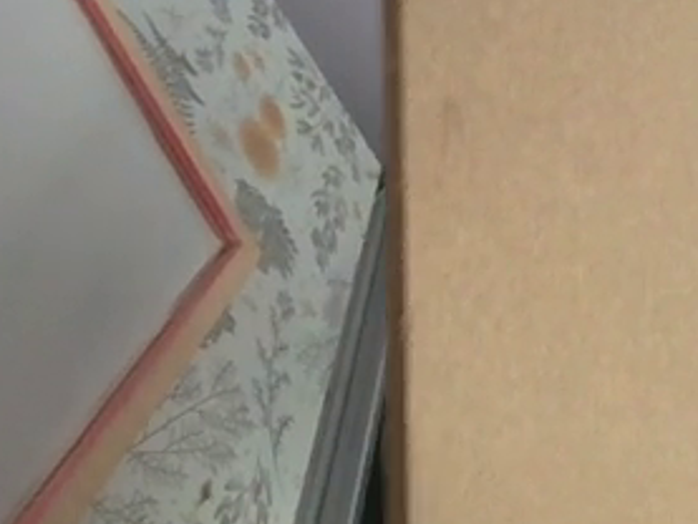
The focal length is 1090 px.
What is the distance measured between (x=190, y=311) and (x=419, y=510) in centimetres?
42.3

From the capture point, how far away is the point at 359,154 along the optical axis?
0.801 m

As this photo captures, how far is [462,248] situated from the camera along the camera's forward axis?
124mm

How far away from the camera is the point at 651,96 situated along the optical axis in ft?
0.648

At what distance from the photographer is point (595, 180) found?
0.167 m

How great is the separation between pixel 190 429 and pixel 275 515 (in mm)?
73

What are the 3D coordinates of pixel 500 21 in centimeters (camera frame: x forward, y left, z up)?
(14.1, -1.8, 3.0)

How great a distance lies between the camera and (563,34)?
160mm

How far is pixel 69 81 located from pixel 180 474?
19.3cm

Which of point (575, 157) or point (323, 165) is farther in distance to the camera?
point (323, 165)

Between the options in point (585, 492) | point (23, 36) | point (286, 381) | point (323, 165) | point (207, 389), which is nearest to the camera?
point (585, 492)

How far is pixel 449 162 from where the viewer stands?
12.3 centimetres

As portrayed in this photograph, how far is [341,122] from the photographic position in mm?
799

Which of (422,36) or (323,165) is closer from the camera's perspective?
(422,36)

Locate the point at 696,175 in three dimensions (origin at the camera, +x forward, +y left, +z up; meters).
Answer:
(0.222, -0.067, 0.017)

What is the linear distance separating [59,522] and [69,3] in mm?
270

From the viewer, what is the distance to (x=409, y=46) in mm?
118

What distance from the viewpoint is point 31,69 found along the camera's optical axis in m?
0.490

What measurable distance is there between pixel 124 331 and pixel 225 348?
0.266ft

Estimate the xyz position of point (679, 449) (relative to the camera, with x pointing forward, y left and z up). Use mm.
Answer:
(192, -56, -32)

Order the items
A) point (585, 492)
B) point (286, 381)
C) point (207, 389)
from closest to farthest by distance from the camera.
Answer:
point (585, 492), point (207, 389), point (286, 381)

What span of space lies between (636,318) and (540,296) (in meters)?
0.041

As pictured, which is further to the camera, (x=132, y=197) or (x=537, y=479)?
(x=132, y=197)
